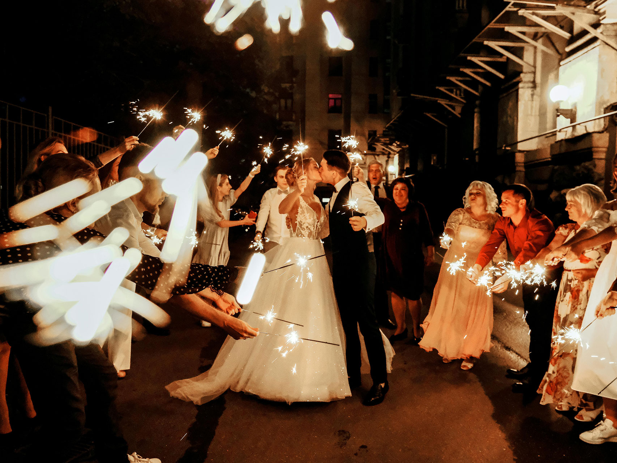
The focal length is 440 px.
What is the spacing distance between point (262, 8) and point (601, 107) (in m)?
10.6

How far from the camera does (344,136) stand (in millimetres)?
40600

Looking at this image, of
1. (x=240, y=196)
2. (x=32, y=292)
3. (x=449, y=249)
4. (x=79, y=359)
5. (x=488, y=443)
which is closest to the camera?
(x=32, y=292)

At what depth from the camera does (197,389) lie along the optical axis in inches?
159

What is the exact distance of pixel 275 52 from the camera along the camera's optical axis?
17719 mm

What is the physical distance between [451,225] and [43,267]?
4441 millimetres

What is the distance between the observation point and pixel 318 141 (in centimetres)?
4323

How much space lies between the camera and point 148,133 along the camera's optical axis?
12.9 m

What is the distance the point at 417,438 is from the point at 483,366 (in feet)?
6.32

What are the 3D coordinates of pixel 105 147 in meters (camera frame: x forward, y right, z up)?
(8.86, -4.09, 1.68)

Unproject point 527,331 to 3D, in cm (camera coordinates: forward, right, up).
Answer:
(637, 313, -143)

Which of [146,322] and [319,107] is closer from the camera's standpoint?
[146,322]

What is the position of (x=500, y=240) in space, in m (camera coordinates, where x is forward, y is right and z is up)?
(4.75, 2.05, -0.09)

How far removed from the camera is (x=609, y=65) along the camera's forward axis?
32.5ft

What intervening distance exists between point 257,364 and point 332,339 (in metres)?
0.76

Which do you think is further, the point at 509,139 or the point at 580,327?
the point at 509,139

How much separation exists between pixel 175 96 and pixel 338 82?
32644 millimetres

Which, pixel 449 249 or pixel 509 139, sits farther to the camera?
pixel 509 139

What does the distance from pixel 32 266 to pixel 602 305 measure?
3.38 m

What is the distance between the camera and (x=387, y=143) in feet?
111

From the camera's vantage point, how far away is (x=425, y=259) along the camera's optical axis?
613 centimetres

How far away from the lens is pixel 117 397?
404 cm

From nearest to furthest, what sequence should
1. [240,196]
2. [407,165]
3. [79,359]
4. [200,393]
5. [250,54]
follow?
[79,359]
[200,393]
[250,54]
[240,196]
[407,165]
